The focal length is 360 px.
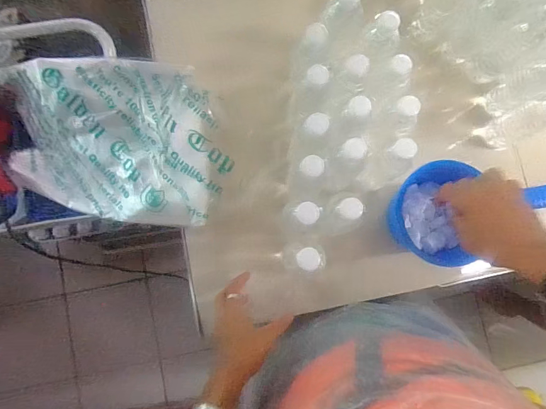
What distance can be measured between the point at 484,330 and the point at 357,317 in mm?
1065

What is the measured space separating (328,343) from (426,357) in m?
0.128

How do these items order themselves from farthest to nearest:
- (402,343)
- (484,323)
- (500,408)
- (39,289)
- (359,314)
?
(484,323)
(39,289)
(359,314)
(402,343)
(500,408)

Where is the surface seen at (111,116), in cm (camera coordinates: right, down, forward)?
(-26.2, -14.3, 59.5)

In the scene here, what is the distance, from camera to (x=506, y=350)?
1209 mm

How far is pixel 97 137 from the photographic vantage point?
23.63 inches

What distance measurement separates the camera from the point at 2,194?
27.29 inches

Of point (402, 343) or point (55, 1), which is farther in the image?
point (55, 1)

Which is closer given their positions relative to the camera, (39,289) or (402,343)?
(402,343)

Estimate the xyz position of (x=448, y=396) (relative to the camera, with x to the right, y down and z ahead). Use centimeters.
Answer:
(16.6, 18.1, 33.6)

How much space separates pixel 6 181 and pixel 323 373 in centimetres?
68.8

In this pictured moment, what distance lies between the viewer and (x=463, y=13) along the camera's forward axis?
0.586 m

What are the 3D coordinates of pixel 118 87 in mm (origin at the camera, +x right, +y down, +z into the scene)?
(-244, -184, 579)

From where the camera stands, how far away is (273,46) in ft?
2.169

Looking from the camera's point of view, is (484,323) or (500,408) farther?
(484,323)

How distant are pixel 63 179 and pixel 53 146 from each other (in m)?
0.062

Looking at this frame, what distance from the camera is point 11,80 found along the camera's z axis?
0.632m

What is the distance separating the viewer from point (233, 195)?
57.3 cm

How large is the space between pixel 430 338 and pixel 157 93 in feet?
1.731

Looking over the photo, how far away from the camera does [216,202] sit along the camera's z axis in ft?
1.907

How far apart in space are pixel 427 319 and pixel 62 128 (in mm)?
651

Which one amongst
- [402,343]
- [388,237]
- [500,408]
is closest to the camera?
[500,408]

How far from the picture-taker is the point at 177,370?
4.286ft
